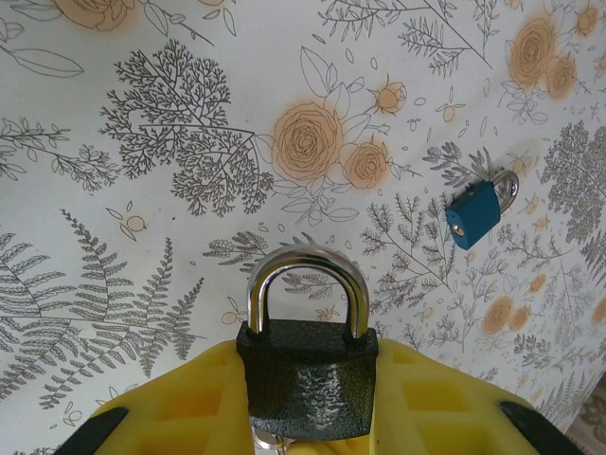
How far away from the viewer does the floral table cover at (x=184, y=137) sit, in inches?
It's about 6.4 inches away.

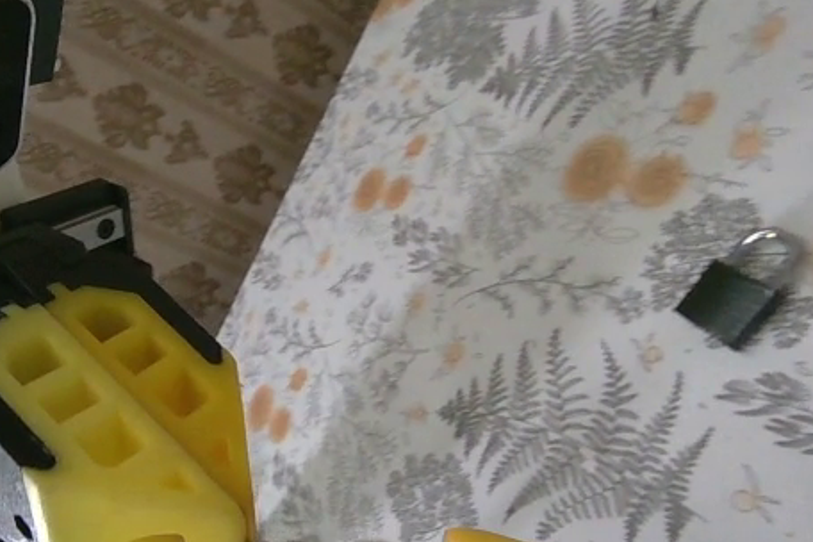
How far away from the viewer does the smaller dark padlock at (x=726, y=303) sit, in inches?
It's about 11.1 inches away.

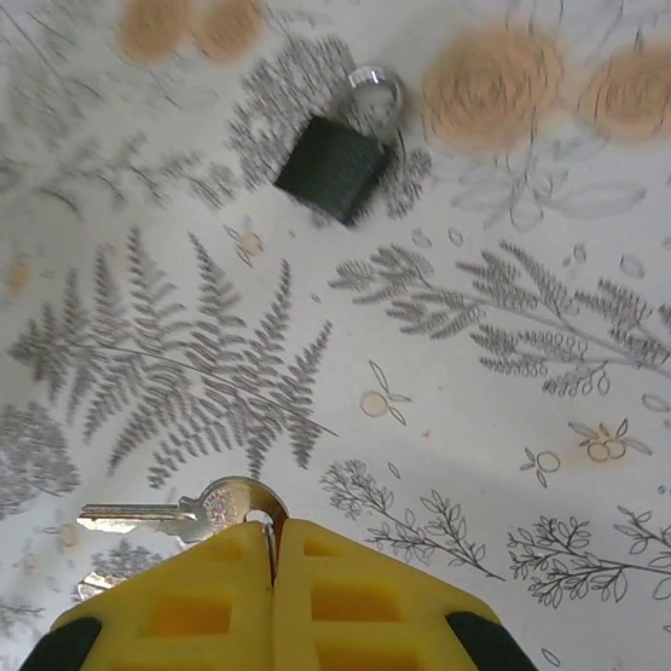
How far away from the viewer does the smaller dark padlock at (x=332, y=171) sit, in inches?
It's about 7.1 inches away.

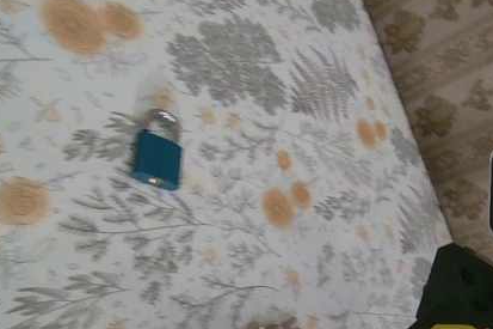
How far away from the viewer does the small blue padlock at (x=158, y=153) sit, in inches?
It's about 13.5 inches away.

